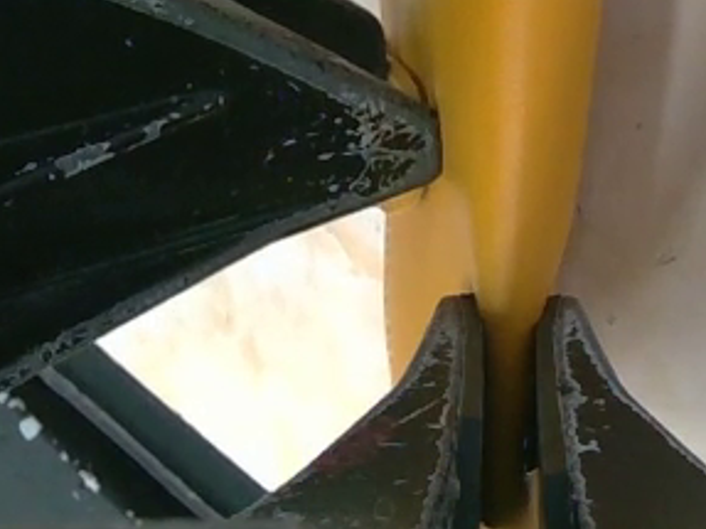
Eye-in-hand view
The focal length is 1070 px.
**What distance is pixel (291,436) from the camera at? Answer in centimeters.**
The camera is 24.8 centimeters from pixel (291,436).

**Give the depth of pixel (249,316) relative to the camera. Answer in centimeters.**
Close to 25.4 centimeters.

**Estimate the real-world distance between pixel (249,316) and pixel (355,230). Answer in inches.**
approx 1.7 inches

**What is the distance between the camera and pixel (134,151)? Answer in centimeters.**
Looks like 13.8 centimeters.

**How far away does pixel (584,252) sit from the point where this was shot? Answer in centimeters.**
Pixel (584,252) sits about 18.1 centimeters away.

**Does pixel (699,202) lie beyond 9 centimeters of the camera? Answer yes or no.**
Yes

